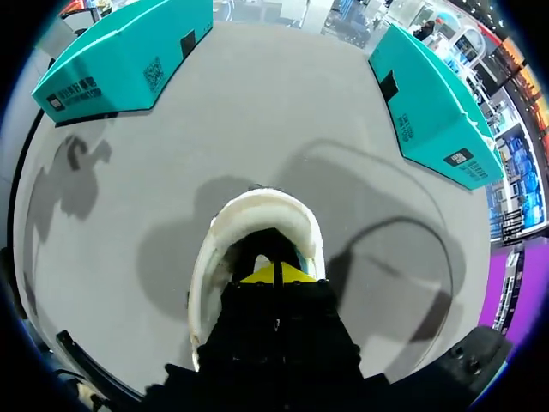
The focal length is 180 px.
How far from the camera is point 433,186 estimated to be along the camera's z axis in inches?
9.89

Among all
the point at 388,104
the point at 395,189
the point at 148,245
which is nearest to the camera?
the point at 148,245

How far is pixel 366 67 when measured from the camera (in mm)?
309

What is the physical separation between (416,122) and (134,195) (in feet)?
1.325

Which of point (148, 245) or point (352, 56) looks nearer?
point (148, 245)

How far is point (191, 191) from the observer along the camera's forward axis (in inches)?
7.03

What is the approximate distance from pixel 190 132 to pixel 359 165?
221mm

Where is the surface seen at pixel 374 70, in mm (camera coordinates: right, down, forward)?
(223, -295, 303)

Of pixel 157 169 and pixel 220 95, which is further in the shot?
pixel 220 95

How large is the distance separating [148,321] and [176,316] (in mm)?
42

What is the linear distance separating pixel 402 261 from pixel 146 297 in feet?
1.072

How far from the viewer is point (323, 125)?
230mm

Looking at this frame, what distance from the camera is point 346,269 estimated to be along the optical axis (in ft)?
0.609

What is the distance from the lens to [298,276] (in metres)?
0.088

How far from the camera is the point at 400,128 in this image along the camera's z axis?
24.7cm

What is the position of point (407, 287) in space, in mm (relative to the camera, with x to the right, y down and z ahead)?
(190, 133, 193)

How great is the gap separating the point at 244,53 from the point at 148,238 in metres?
0.329

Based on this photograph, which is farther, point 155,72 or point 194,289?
point 155,72

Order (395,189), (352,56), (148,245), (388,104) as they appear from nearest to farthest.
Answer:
(148,245)
(395,189)
(388,104)
(352,56)

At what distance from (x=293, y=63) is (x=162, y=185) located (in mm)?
288

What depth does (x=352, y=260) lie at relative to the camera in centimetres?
19.0

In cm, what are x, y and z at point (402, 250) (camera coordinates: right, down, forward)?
(17.5, 7.4, 20.5)

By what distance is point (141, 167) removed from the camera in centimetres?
17.3
